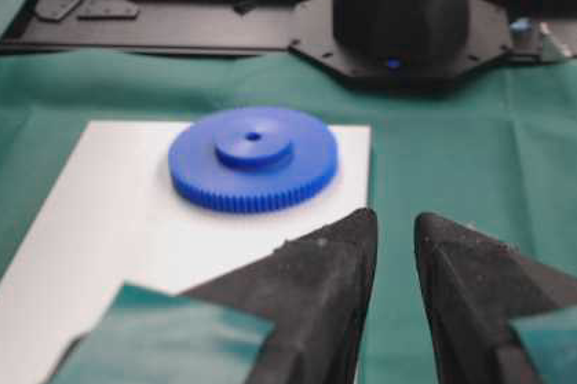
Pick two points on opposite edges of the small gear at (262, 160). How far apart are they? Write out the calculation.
Real size ≈ 10.4 cm
Endpoints: (170, 160), (336, 160)
Size in pixels = 336 - 170 = 166 px
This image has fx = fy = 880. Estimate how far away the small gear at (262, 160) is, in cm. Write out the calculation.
Depth = focal length · real size / size in pixels = 880 · 10.4 / 166 = 55.1 cm
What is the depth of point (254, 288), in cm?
9.7
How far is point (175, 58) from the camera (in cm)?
70.6
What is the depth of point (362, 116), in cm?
62.9
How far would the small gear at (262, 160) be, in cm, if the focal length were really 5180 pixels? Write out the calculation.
Depth = focal length · real size / size in pixels = 5180 · 10.4 / 166 = 324.5 cm
